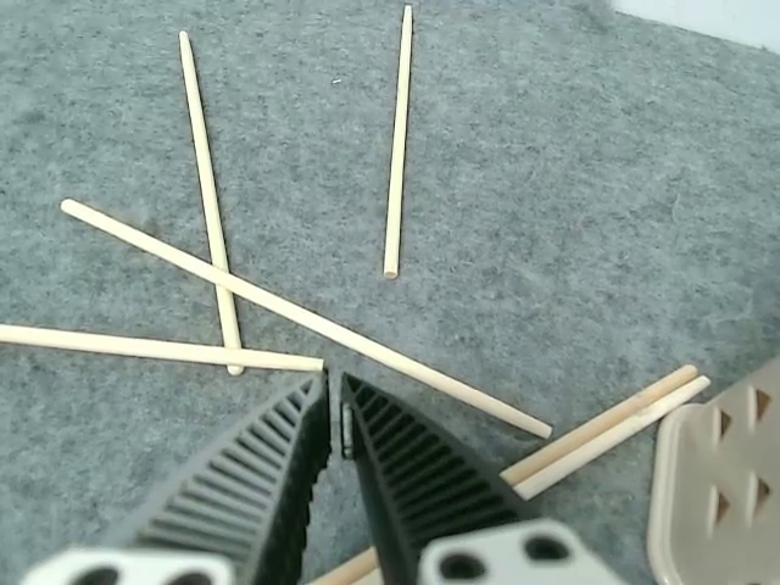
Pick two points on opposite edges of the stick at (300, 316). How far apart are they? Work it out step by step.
True size: about 20.2 cm
Endpoints: (62, 204), (550, 433)
Size in the image = sqrt((550 - 62)^2 + (433 - 204)^2) = 539 px
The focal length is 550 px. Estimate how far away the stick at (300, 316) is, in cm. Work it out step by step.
Distance = focal length * true size / size in the image = 550 * 20.2 / 539 = 20.6 cm
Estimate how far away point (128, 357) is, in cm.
18.6
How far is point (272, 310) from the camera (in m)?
0.201
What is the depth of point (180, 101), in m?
0.253
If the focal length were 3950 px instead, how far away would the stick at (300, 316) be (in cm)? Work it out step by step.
Distance = focal length * true size / size in the image = 3950 * 20.2 / 539 = 148.0 cm
